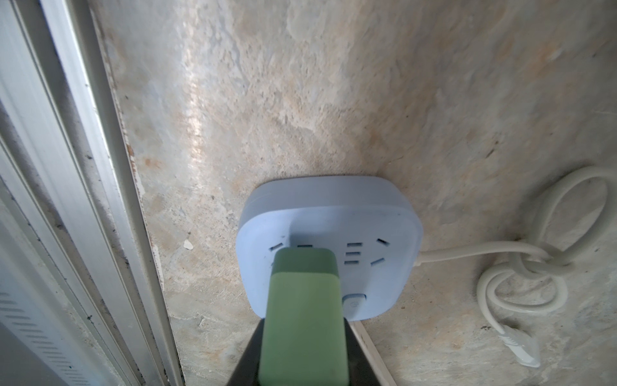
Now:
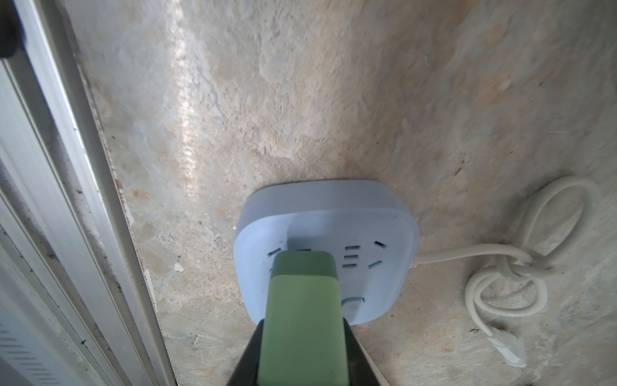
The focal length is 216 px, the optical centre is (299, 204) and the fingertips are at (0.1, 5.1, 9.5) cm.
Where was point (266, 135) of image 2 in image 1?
[288, 102]
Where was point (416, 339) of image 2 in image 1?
[425, 333]
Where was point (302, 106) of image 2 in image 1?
[330, 70]
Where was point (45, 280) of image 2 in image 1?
[53, 251]
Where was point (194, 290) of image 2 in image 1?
[203, 270]
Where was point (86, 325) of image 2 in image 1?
[93, 300]
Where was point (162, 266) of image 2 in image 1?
[171, 243]
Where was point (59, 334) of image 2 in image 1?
[66, 307]
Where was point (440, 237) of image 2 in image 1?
[462, 226]
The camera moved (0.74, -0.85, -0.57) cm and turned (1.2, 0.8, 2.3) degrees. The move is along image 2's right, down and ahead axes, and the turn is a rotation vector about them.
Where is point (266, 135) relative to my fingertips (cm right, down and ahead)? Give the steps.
Same point in image 1: (288, 102)
Lens distortion: small
With the camera's turn undone = (288, 102) rotated by (-1.2, -0.8, -2.3) degrees = (281, 108)
Shift in y = 108 - 135 = -27 px
Pixels from centre = 108 - 204 = -96 px
Depth = (focal length * move down - pixels from centre * move ahead) / shift = (216 * (-0.85) - (-96) * (-0.57)) / (-27) = (-183.6 - 54.72) / (-27) = -238.32 / (-27) = 8.8 cm
Right of the camera: about -1.4 cm
Down from the camera: about -2.6 cm
Offset = (right, down, depth) - fingertips = (-1.4, -2.6, 8.8) - (0.1, 5.1, 9.5) = (-1.5, -7.7, -0.7) cm
Between the fingers? no
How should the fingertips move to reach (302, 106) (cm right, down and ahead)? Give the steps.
Same point in image 1: (330, 70)
Lens distortion: small
With the camera's turn undone = (330, 70) rotated by (-1.2, -0.8, -2.3) degrees = (321, 75)
Shift in y = 75 - 106 = -31 px
Pixels from centre = 75 - 204 = -129 px
Depth = (focal length * move down - pixels from centre * move ahead) / shift = (216 * (-0.85) - (-129) * (-0.57)) / (-31) = (-183.6 - 73.53) / (-31) = -257.13 / (-31) = 8.3 cm
Right of the camera: about 0.1 cm
Down from the camera: about -3.5 cm
Offset = (right, down, depth) - fingertips = (0.1, -3.5, 8.3) - (0.1, 5.1, 9.5) = (0.0, -8.6, -1.2) cm
Between the fingers? no
